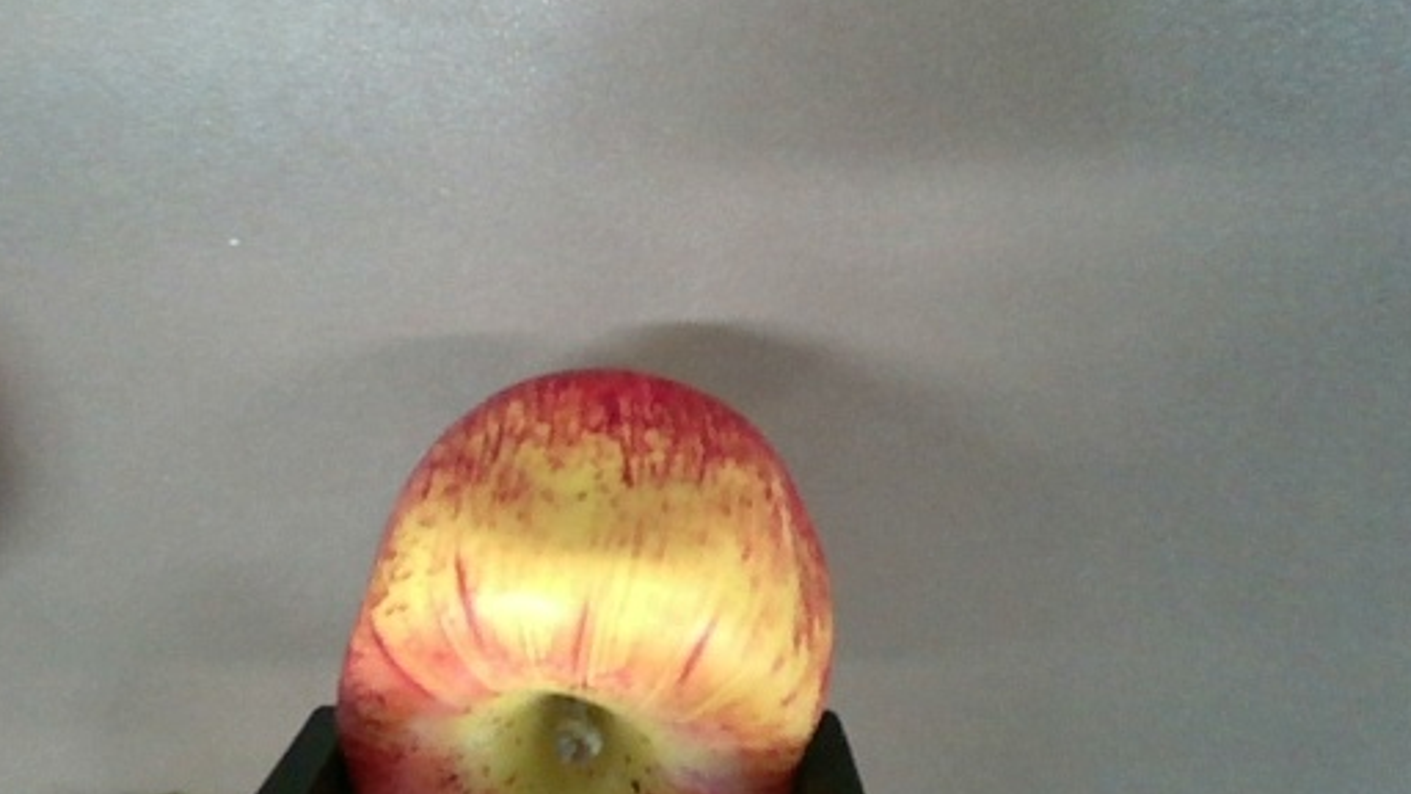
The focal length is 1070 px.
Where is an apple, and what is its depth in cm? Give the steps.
Location: (585, 682)
Edge pixels: (371, 581), (813, 721)
Size in the image = √((813 − 371)² + (721 − 581)²) = 464 px
Real size ≈ 5.9 cm
Distance = focal length × real size / size in the image = 1070 × 5.9 / 464 = 13.6 cm
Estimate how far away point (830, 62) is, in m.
0.18
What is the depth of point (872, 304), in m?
0.20
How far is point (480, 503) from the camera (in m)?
0.14
